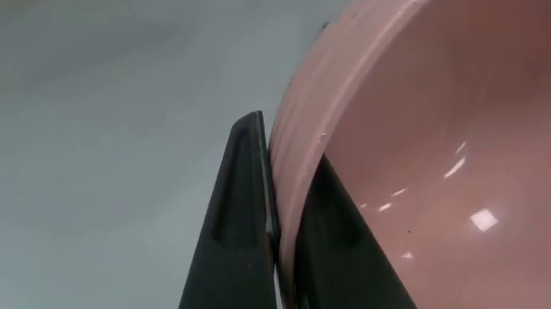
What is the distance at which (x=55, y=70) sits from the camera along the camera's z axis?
0.682ft

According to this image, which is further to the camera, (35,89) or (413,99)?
(35,89)

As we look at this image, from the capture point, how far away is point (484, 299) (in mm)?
156

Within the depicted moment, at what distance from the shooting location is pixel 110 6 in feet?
0.654

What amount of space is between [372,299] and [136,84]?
214 millimetres

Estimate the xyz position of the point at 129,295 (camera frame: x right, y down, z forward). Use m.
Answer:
(-0.159, 0.153, 0.418)

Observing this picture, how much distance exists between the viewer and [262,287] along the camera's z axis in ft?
0.219

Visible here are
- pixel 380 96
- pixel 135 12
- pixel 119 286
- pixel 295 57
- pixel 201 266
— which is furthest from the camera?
pixel 119 286

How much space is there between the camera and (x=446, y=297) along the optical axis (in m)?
0.156

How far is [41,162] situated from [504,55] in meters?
0.256

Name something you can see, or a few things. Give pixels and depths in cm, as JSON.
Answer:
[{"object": "round pink plastic bowl", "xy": [460, 107], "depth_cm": 15.8}]

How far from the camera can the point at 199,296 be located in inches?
2.55

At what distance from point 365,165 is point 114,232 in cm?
25.6

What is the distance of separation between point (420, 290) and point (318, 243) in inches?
3.91

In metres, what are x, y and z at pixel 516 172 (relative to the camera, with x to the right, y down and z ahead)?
(0.094, 0.007, 0.163)

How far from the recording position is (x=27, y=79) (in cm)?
20.3

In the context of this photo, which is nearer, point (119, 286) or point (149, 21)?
point (149, 21)

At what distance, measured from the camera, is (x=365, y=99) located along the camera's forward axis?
143mm
